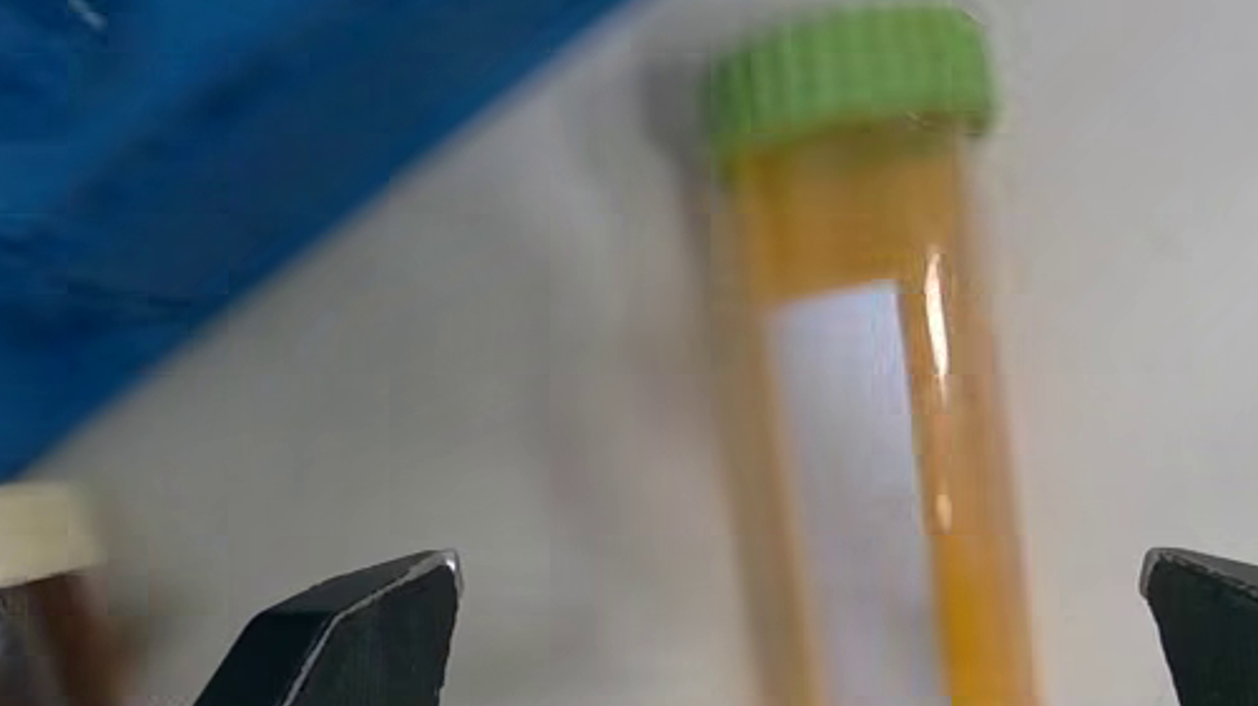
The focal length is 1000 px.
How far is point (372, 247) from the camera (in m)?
0.15
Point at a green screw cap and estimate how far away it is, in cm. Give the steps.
Position in the image: (852, 66)
Edge pixels: (704, 92), (988, 60)
Span in pixels = √((988 − 704)² + (92 − 60)²) = 286 px
Physical span ≈ 3.5 cm
Distance from the camera = focal length × physical span ÷ span in pixels = 1000 × 3.5 ÷ 286 = 12.2 cm
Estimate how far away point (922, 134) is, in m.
0.12
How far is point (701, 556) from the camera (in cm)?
14.8
